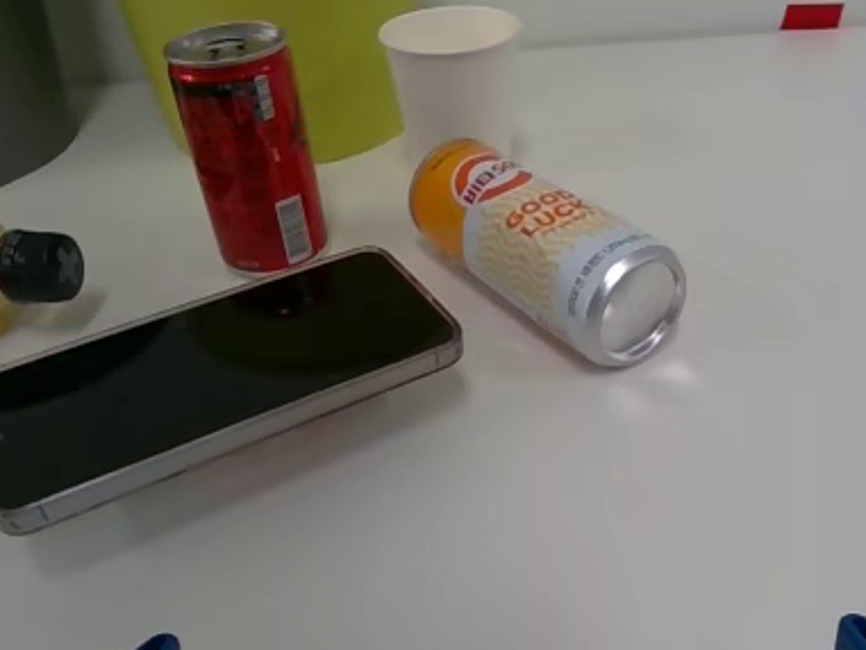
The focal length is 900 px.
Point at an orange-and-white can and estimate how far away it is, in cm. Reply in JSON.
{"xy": [594, 282], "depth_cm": 32.8}
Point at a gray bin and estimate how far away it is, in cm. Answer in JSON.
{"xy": [19, 105], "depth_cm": 51.3}
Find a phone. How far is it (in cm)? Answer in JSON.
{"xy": [35, 444], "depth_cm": 29.3}
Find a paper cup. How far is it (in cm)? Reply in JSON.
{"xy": [444, 76], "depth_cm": 42.8}
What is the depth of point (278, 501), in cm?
31.2
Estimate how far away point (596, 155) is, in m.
0.513
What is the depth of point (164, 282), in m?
0.427
